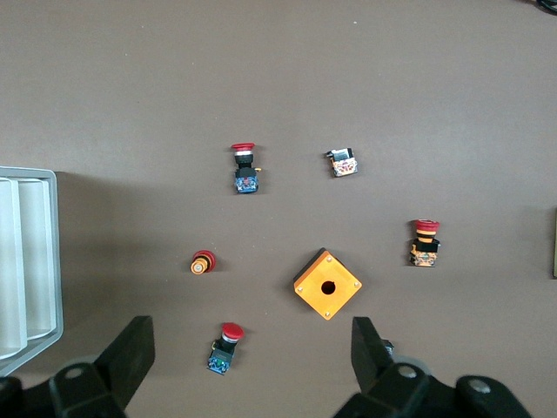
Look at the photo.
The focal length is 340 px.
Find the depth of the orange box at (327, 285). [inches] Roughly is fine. Approximately 20in.
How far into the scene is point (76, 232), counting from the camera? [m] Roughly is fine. Approximately 0.56m.
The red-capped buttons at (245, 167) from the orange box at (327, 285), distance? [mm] Straight line: 222mm.
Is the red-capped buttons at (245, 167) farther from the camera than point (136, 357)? yes
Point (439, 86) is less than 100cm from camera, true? yes
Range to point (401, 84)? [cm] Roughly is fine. It's about 54cm away.
